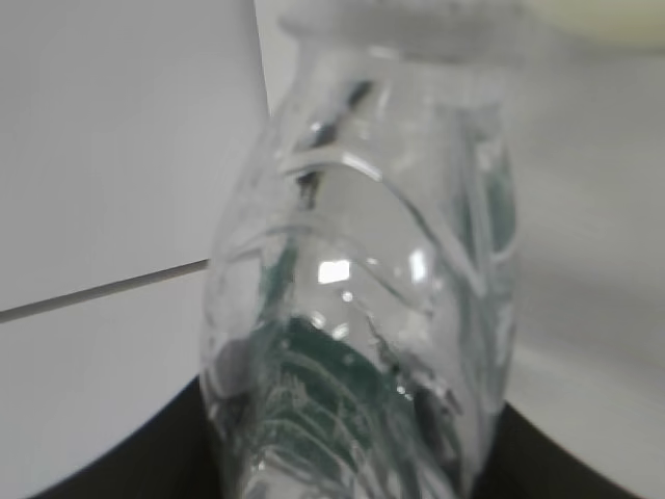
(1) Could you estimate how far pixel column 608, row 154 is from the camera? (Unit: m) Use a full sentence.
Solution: Relative to the camera, pixel column 608, row 154 sits at a depth of 0.215 metres.
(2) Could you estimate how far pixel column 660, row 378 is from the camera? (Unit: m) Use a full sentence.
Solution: Relative to the camera, pixel column 660, row 378 sits at a depth of 0.217 metres.
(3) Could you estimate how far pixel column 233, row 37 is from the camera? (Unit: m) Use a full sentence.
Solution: Relative to the camera, pixel column 233, row 37 sits at a depth of 0.421 metres.
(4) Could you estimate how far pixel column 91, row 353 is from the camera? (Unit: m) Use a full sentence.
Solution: Relative to the camera, pixel column 91, row 353 sits at a depth of 0.369 metres.
